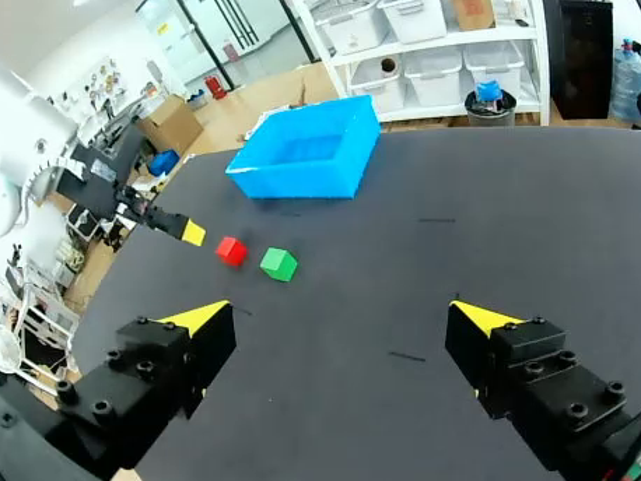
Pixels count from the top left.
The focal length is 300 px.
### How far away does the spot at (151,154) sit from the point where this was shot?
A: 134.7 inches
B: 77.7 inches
A

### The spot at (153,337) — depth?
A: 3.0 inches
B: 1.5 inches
A

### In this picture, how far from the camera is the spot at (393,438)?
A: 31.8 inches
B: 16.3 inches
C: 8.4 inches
C

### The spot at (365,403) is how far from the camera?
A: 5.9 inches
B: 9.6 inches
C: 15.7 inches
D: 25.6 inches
B

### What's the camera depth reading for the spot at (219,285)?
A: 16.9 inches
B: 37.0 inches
A

